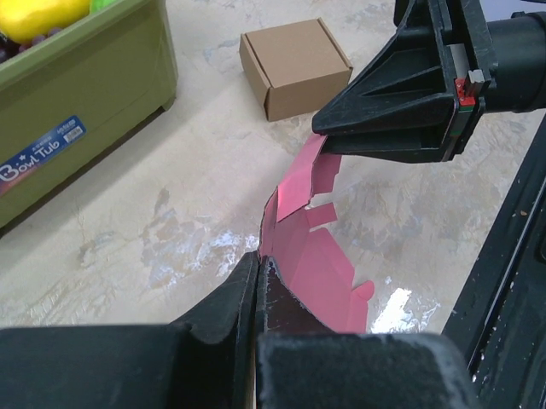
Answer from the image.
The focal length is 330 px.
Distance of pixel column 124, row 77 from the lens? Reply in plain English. Estimated at 33.7 centimeters.
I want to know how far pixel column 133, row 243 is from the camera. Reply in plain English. Somewhere near 35.8 centimeters.
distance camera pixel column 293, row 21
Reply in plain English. Roughly 53.5 centimeters from the viewpoint.
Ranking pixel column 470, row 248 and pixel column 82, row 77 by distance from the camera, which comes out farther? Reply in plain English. I'd go with pixel column 470, row 248.
